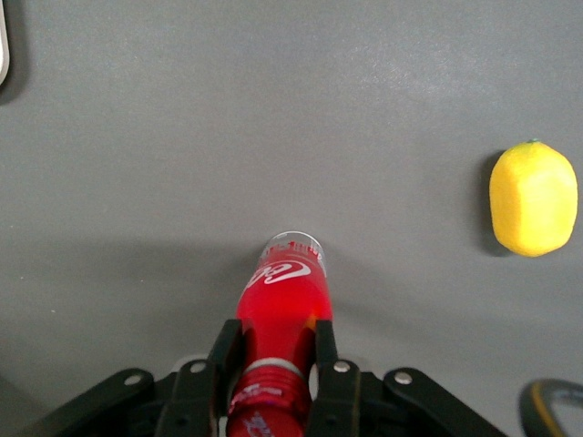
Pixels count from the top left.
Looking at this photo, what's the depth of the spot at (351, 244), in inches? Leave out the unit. 11.4
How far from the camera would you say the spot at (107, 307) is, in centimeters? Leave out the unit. 30.1
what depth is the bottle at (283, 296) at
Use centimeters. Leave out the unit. 15.9
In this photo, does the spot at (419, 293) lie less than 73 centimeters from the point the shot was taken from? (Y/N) Y
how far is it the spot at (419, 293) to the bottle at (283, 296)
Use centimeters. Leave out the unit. 17.9
